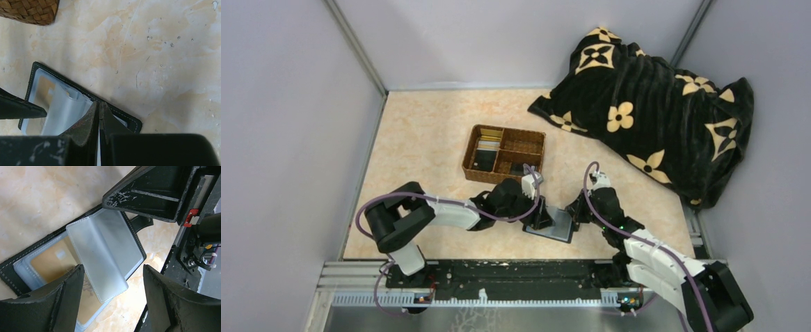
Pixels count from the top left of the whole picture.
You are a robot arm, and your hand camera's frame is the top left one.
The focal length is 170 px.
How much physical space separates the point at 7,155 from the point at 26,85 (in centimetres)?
22.7

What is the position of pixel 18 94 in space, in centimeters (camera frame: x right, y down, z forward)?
(-13.9, 1.7, 24.3)

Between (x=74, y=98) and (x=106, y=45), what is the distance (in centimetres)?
6.6

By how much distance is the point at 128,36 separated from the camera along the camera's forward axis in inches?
6.08

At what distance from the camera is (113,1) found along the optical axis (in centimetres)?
16.1

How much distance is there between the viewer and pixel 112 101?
166 mm

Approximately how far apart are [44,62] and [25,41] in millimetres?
50

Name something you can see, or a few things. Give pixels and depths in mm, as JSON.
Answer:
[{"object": "holder", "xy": [57, 107], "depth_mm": 187}]

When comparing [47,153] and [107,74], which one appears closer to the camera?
[47,153]

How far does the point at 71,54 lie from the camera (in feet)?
0.62

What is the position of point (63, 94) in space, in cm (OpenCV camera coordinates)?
(-5.3, 1.3, 18.3)

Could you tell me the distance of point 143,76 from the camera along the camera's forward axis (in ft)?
0.49

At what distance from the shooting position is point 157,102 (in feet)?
0.47

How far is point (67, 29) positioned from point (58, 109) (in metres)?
0.09

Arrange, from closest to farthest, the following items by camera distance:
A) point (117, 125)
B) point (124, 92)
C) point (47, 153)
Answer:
1. point (47, 153)
2. point (117, 125)
3. point (124, 92)

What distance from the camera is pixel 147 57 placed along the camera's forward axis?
0.15 metres

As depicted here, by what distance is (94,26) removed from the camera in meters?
0.17

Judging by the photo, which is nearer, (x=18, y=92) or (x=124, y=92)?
(x=124, y=92)
